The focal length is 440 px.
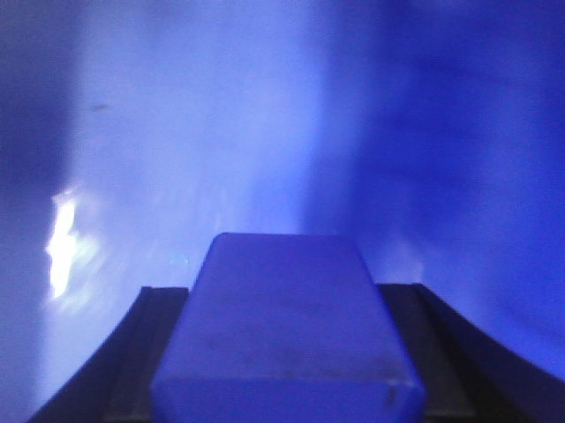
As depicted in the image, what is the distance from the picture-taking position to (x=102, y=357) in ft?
0.272

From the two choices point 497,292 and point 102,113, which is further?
point 497,292

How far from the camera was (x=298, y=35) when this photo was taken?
24.0 centimetres

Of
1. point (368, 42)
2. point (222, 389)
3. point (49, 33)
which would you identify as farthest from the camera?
point (368, 42)

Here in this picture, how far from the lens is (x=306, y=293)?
0.280 feet

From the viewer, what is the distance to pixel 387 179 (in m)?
0.254

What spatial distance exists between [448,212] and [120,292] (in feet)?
0.625

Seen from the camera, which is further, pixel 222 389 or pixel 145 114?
pixel 145 114

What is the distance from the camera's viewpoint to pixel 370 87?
249mm

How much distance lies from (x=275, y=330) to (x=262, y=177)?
17.0 centimetres

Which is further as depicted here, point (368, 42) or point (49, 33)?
point (368, 42)

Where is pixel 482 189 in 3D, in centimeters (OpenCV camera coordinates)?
(11.9, -0.5, 26.4)

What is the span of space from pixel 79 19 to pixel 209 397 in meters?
0.213

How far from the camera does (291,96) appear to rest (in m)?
0.241

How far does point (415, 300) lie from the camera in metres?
0.106

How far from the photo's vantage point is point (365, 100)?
0.817 feet

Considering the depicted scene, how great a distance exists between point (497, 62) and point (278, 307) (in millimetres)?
242

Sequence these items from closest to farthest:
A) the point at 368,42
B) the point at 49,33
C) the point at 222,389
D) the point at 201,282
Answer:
the point at 222,389 → the point at 201,282 → the point at 49,33 → the point at 368,42

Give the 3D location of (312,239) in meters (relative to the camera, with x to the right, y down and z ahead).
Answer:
(0.007, 0.011, 0.108)

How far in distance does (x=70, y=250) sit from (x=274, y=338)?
186 mm

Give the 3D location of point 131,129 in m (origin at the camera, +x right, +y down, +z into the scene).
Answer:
(-0.078, -0.035, 0.226)

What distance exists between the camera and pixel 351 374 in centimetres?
6.6

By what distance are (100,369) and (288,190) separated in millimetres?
171
